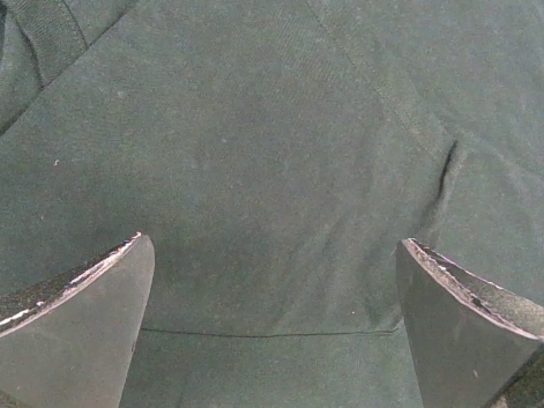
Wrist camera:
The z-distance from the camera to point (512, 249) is 314 mm.
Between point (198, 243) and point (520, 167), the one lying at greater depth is point (520, 167).
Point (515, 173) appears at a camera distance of 309 mm.
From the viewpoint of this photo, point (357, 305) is 260 mm away.
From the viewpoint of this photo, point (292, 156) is 231 mm away.
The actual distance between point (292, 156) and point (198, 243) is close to 64 mm.
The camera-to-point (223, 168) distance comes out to 215 mm.
